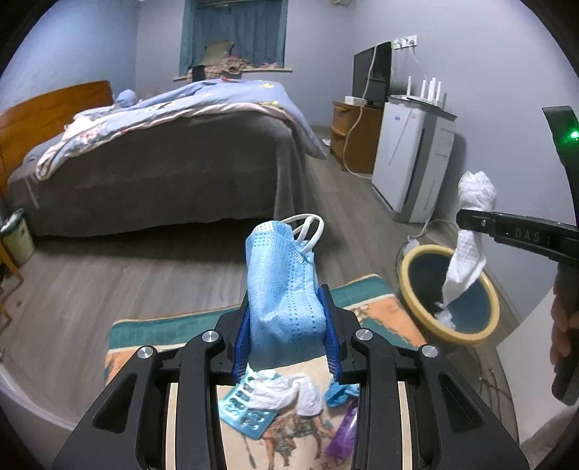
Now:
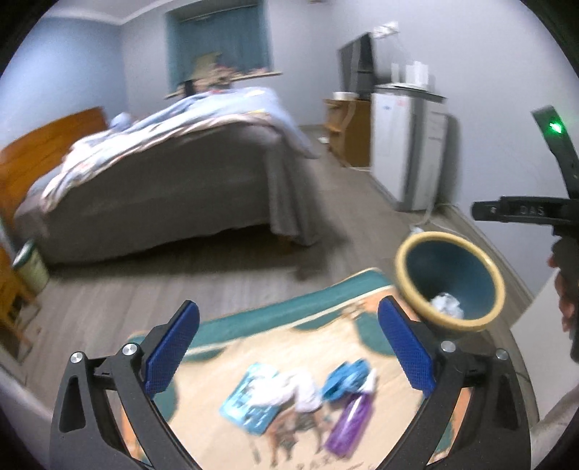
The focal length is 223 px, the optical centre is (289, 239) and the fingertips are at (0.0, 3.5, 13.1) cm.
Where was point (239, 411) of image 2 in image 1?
[235, 413]
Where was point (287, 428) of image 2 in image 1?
[285, 432]
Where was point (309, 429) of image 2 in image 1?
[308, 434]
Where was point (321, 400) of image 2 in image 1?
[323, 405]
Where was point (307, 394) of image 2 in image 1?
[309, 399]
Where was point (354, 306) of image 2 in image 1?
[357, 310]
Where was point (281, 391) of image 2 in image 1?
[282, 395]
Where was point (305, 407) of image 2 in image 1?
[306, 412]
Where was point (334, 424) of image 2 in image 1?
[336, 430]
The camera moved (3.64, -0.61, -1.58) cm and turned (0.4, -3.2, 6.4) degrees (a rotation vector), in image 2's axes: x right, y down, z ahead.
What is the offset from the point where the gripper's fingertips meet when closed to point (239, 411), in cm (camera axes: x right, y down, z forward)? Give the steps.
Match in image 1: (235, 413)
Lens distortion: too large to triangulate
Estimated depth ≈ 22.6 cm
Right of the camera ≈ -6.7 cm
Down from the camera ≈ 23.0 cm
Offset = (right, down, depth) − fingertips = (-6.7, 23.0, 22.6) − (0.0, 3.5, 13.1) = (-6.7, 19.5, 9.5) cm
Would closing now pinch that exact spot? no
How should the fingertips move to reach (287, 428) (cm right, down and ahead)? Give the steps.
Match in image 1: (285, 432)
Lens distortion: too large to triangulate
Estimated depth ≈ 21.2 cm
Right of the camera ≈ -0.3 cm
Down from the camera ≈ 24.6 cm
Offset = (right, down, depth) − fingertips = (-0.3, 24.6, 21.2) − (0.0, 3.5, 13.1) = (-0.3, 21.1, 8.1) cm
Would closing now pinch that exact spot? no
